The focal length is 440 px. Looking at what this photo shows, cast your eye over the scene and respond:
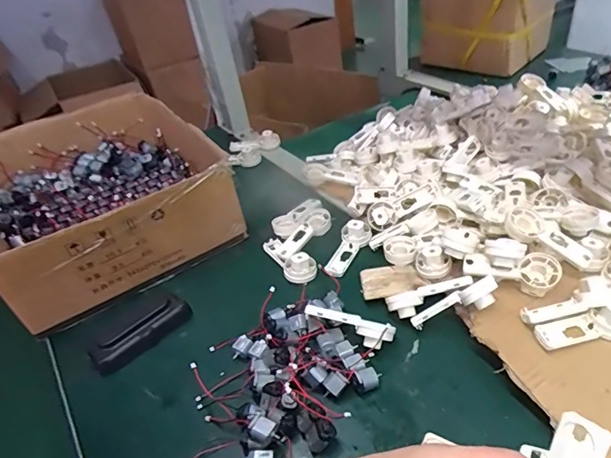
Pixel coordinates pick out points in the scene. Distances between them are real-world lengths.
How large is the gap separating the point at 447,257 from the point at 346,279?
0.12m

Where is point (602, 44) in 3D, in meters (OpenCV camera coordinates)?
(1.061, -0.658, 1.520)

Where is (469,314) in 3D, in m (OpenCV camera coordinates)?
(0.168, 0.088, 0.437)

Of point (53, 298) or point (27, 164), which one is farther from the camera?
point (27, 164)

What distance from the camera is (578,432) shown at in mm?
206

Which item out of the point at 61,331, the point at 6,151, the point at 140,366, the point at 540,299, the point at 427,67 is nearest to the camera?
the point at 540,299

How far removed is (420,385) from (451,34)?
37.20 inches

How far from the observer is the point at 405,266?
20.24 inches

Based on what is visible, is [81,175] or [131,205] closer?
[131,205]

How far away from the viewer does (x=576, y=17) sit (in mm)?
1556

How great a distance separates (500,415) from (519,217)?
207 mm

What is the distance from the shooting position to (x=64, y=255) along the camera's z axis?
0.50 metres

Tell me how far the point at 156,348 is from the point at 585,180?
1.748ft

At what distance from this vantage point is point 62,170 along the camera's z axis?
776 millimetres

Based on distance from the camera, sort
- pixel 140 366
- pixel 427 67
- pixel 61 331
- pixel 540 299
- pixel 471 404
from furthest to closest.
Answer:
pixel 427 67 > pixel 61 331 > pixel 140 366 > pixel 540 299 > pixel 471 404

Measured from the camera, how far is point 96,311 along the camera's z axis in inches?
22.05

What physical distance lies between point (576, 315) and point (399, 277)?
0.612ft

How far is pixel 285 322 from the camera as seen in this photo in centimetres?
47.8

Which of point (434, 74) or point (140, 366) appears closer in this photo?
point (140, 366)

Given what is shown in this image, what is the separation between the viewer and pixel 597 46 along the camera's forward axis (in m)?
1.53

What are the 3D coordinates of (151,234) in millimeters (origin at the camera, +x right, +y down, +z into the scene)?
(-179, 8, 547)

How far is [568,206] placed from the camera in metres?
0.49

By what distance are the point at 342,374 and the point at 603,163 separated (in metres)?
0.40
